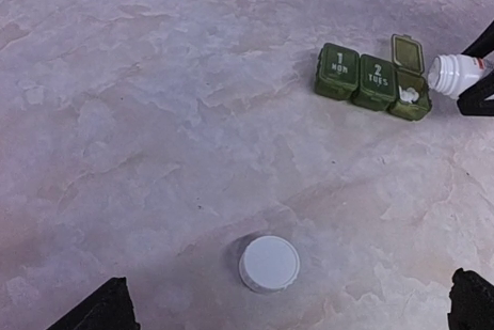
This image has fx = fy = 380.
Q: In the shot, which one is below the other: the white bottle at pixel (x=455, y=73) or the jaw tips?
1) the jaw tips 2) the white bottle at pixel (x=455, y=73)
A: 1)
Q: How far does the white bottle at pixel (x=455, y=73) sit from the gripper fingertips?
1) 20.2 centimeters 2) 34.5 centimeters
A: 1)
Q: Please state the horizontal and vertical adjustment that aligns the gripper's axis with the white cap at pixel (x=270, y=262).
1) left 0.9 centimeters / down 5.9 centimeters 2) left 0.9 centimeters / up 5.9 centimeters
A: 1)
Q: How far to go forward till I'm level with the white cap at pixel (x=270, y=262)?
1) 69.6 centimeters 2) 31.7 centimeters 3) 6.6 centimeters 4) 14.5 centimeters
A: 3)
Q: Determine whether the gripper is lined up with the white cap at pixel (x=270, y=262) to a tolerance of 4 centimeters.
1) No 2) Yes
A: 1)
